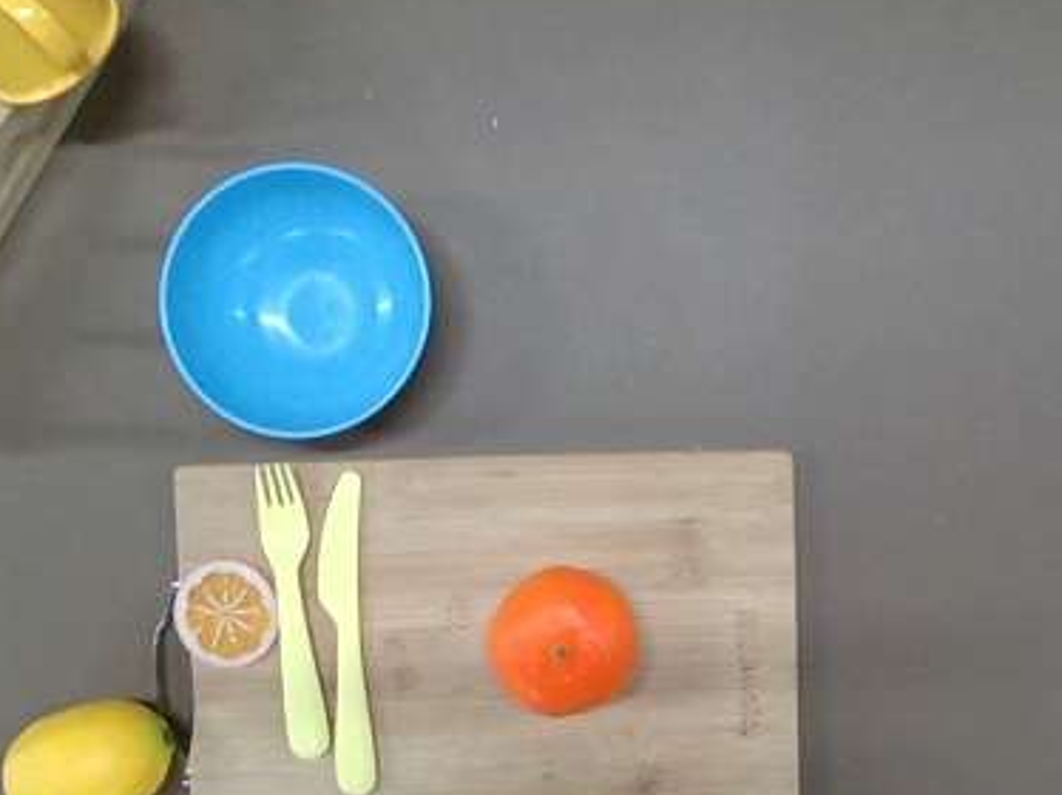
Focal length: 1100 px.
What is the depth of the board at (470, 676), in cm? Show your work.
Real span: about 32.3 cm
Edges: (193, 681), (797, 671)
Apparent span = sqrt((797 - 193)^2 + (681 - 671)^2) = 604 px
Depth = focal length * real span / apparent span = 1100 * 32.3 / 604 = 58.8 cm
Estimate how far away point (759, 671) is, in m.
0.583
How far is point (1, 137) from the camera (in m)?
0.540
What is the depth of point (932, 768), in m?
0.596
